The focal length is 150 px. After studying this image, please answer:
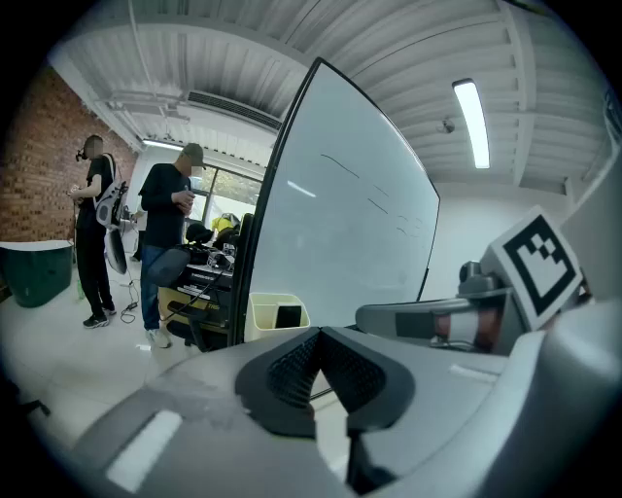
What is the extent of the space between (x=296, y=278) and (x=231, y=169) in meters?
3.989

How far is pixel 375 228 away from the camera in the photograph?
1.646 feet

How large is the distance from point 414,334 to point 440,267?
3329mm

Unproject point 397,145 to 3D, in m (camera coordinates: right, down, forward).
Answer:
(0.361, -0.446, 0.500)

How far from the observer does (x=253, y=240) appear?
0.302m

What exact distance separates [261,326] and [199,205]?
397.2cm

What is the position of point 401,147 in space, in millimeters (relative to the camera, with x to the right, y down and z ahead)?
(400, -458, 520)

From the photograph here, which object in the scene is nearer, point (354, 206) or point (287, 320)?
point (287, 320)

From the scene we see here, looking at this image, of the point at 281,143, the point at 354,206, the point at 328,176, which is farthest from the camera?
the point at 354,206

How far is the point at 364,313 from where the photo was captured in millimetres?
110

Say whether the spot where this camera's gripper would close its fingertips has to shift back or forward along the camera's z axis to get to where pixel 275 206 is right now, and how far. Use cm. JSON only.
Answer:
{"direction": "forward", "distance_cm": 20.3}

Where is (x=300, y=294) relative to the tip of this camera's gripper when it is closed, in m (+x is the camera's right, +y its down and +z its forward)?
(-0.040, 0.070, 0.281)

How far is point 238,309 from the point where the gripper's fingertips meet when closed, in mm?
277

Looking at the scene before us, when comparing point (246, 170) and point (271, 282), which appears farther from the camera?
point (246, 170)

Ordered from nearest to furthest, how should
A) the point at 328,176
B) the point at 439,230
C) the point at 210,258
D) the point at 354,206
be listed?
1. the point at 328,176
2. the point at 354,206
3. the point at 210,258
4. the point at 439,230

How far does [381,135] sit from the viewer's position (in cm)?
44.2

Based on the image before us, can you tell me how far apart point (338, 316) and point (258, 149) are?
11.684ft

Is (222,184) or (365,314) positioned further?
(222,184)

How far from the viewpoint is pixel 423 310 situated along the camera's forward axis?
8.6cm

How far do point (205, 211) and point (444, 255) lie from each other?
17.670 feet

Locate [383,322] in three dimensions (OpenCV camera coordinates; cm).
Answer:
(5.5, 5.7, 10.0)

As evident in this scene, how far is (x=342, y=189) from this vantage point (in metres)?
0.396

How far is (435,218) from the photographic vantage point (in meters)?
0.870

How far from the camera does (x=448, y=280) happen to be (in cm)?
217.7

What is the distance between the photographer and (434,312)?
0.081 m

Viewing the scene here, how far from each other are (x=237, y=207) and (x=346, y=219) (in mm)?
3773

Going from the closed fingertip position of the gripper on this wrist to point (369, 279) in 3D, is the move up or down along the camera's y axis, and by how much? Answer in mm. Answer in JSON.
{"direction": "down", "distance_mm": 64}
